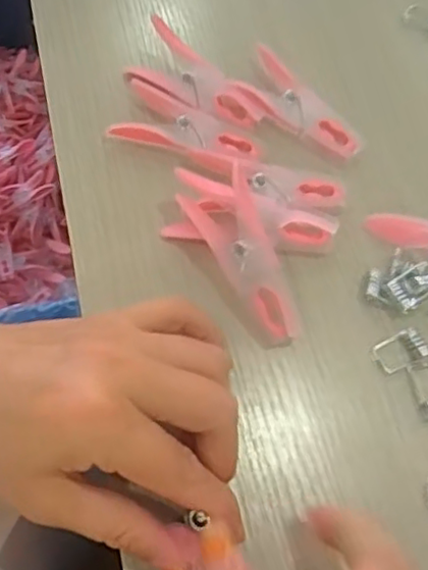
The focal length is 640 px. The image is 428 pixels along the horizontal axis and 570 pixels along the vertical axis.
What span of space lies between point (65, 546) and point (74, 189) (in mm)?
304

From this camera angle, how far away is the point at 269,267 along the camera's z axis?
296mm

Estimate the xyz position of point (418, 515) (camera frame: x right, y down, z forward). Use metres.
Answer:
(0.078, 0.090, 0.289)

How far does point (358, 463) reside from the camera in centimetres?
29.4

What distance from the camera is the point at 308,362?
0.305 metres

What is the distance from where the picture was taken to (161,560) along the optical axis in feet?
0.802

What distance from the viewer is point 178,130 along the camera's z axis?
12.93 inches

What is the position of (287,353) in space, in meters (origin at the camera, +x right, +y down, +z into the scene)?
(0.031, 0.029, 0.305)

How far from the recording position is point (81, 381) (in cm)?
23.0

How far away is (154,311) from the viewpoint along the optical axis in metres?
0.279

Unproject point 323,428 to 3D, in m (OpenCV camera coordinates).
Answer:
(0.044, 0.059, 0.298)

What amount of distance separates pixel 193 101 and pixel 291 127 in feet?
0.174

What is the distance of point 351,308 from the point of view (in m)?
0.317

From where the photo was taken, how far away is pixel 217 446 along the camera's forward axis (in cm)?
26.0
